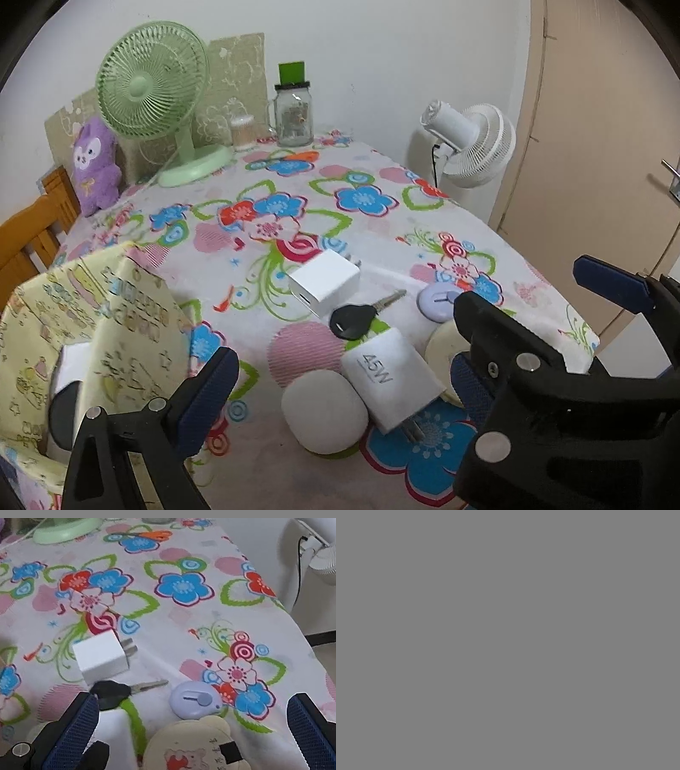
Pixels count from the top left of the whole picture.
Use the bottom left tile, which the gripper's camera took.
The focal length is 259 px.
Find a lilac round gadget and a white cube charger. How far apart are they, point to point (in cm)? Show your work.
Lilac round gadget: at (194, 699), depth ≈ 21.3 cm
White cube charger: at (102, 657), depth ≈ 22.4 cm
Gap in the image plane ≈ 9.0 cm
Depth gap = 22.4 - 21.3 = 1.1 cm
Total distance = √(gap in the image plane² + depth gap²) = √(9.0² + 1.1²) = 9.1 cm
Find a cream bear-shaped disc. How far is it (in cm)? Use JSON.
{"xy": [194, 762], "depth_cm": 17.2}
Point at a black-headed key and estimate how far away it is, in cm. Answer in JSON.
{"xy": [111, 693], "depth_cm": 21.9}
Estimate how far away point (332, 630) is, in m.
1.186
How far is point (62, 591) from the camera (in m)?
0.339
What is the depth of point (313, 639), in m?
1.212
